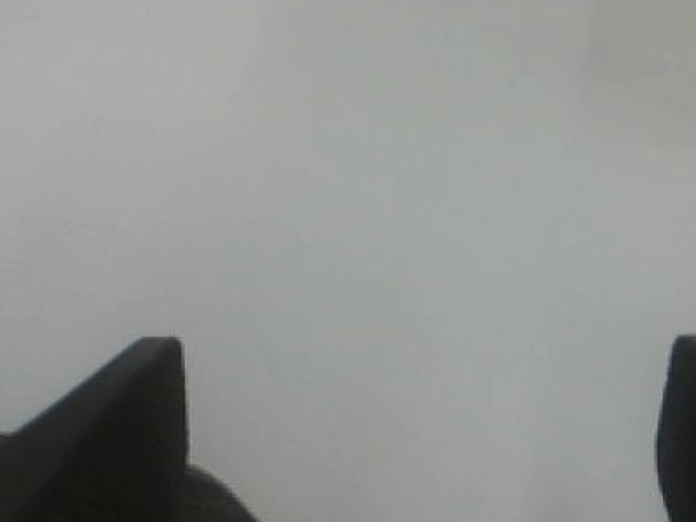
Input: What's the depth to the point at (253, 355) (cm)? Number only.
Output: 36.5
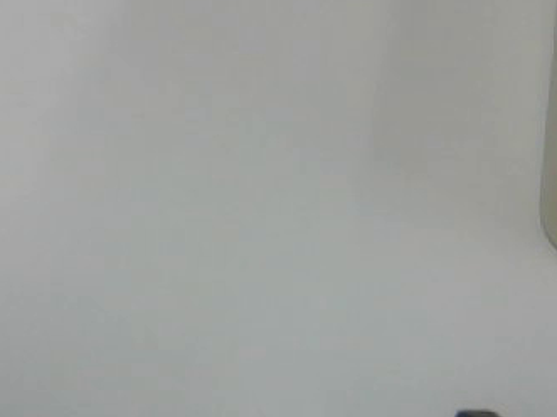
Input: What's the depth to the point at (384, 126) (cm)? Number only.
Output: 45.1
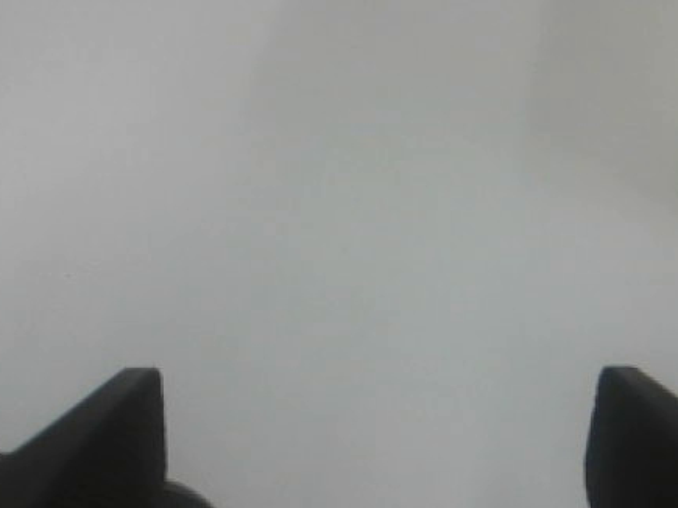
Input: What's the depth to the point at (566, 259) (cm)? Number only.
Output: 38.2
